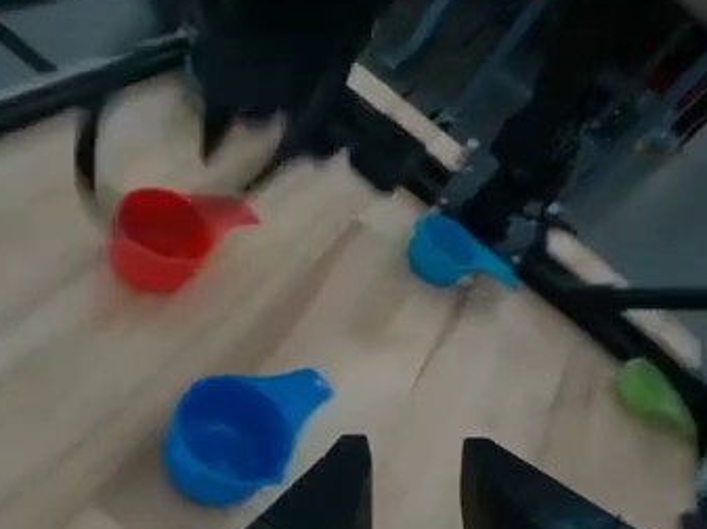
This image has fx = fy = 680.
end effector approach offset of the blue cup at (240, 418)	32.9 centimeters
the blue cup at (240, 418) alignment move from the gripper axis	left: 9.6 centimeters / down: 14.5 centimeters
